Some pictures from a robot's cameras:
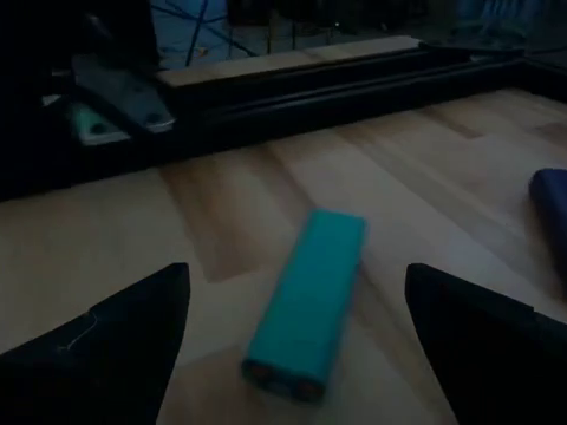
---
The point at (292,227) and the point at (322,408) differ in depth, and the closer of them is the point at (322,408).
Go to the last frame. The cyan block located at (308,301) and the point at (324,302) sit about 0.005m from each other.
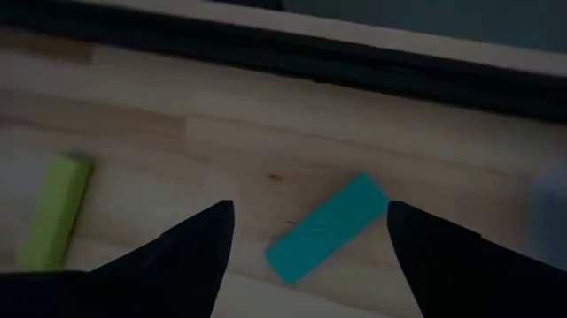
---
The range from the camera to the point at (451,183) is 0.171m.
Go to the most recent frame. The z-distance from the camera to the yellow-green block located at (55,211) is 0.183m.
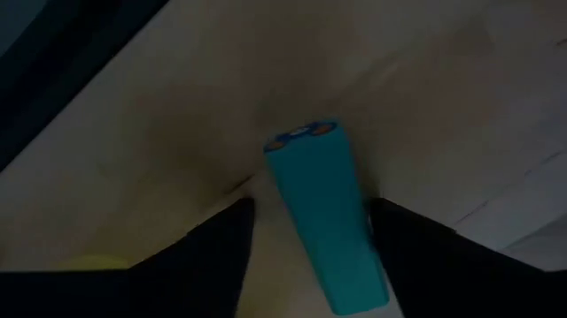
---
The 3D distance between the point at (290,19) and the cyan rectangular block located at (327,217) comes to 0.058m.
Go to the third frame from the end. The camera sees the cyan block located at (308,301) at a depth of 0.125m.
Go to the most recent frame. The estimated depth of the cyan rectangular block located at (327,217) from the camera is 0.088m.
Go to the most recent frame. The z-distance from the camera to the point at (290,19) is 0.078m.
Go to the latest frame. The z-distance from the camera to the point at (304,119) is 0.089m.
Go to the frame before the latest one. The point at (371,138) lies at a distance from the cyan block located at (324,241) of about 0.069m.
